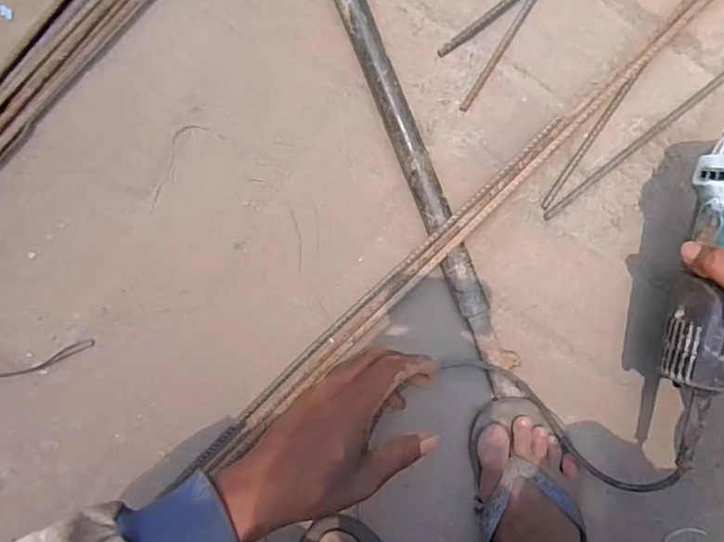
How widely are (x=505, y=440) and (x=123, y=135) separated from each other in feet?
1.605

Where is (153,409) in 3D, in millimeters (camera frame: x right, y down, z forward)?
(-220, 148, 582)

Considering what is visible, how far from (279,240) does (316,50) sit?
0.637 ft

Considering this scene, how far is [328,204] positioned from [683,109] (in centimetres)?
37.4

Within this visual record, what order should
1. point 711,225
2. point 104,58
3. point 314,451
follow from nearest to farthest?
point 314,451, point 711,225, point 104,58

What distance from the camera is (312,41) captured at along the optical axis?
55.1 centimetres

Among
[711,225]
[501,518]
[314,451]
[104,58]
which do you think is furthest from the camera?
[104,58]

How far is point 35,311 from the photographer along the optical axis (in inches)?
23.44

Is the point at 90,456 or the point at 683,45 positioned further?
the point at 90,456

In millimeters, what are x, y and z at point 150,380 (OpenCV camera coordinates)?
(-221, 115, 578)

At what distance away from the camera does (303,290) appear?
1.858 ft

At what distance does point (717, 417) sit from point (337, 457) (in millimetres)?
432

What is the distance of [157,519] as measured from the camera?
13.32 inches

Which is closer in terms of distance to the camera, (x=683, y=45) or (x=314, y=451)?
(x=314, y=451)

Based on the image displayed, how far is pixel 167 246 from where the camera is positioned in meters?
0.573

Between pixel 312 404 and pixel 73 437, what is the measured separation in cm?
35.9

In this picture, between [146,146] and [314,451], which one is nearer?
[314,451]

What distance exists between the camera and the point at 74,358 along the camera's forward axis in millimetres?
584

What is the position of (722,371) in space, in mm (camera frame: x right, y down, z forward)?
(295, 83, 430)

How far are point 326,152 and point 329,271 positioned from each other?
0.121 meters

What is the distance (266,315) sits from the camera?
1.875 ft

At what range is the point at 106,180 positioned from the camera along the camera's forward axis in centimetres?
57.4

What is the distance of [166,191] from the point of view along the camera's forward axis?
0.569 meters
